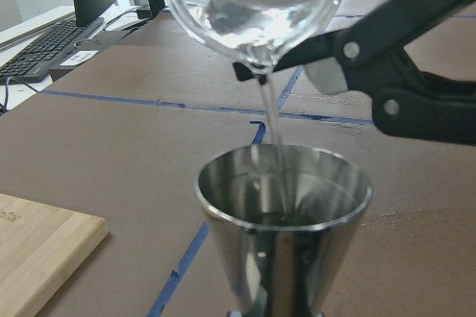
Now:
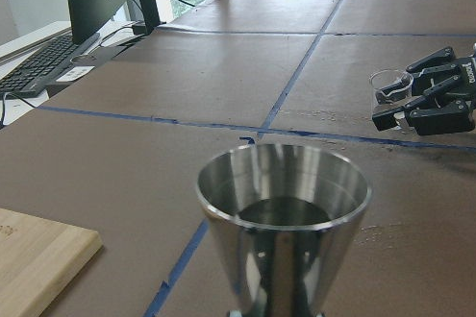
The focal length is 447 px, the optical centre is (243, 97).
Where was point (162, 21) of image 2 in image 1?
[167, 4]
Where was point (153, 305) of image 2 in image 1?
[163, 295]
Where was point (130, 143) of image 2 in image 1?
[136, 128]
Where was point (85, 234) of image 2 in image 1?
[90, 221]
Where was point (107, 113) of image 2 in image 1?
[112, 97]
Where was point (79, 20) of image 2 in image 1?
[82, 4]
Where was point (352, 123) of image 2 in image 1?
[366, 107]
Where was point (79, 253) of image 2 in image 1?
[85, 240]
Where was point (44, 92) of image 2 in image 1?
[48, 77]
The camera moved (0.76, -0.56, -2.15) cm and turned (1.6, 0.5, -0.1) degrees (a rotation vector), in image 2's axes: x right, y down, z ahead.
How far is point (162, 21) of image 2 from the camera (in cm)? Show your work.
In image 1: (167, 4)
Lens distortion: small
Without the rotation = (167, 4) rotated by (-1.6, -0.5, 0.1) degrees = (164, 17)
Shift in y = 17 − 21 = -4 px, too small to triangulate
Depth by eye ≈ 117.5 cm
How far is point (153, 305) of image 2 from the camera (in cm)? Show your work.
In image 1: (163, 295)
Lens distortion: small
Without the rotation = (163, 295) rotated by (-1.6, -0.5, 0.1) degrees = (158, 310)
Shift in x = 158 − 153 = 5 px, too small to triangulate
Depth by eye ≈ 36.6 cm
